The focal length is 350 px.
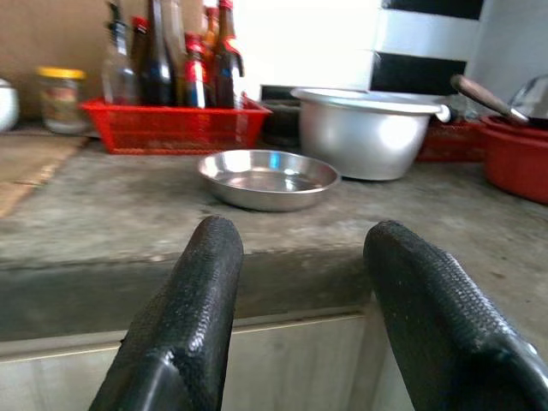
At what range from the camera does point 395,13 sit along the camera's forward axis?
0.86 m

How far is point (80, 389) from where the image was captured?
34.0 centimetres

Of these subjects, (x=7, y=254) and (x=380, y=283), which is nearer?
(x=380, y=283)

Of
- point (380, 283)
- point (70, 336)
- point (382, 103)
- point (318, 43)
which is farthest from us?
point (318, 43)

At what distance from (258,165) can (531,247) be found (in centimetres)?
36.3

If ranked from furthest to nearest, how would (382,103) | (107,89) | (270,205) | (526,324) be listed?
(107,89)
(382,103)
(270,205)
(526,324)

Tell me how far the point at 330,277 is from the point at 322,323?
0.06 metres

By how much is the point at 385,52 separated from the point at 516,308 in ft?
2.53

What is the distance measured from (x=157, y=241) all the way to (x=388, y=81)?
79.4 centimetres

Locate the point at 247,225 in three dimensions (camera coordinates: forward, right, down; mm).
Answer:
(377, -30, 26)

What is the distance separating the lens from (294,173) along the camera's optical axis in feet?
1.73

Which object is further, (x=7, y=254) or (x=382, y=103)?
(x=382, y=103)

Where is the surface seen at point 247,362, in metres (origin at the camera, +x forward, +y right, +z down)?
(0.380, -0.030, 0.177)

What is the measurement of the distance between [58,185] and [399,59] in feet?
2.72

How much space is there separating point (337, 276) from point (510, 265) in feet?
0.55

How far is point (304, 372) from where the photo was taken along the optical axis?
41.1cm

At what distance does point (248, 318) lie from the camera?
1.173ft

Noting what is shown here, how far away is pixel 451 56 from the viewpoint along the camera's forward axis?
925mm

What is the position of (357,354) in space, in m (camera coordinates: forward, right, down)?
(0.421, 0.101, 0.187)

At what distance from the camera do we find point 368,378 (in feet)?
1.45

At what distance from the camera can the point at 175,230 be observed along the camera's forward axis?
35.5 cm

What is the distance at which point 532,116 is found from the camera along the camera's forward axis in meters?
0.51

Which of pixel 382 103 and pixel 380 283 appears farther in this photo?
pixel 382 103
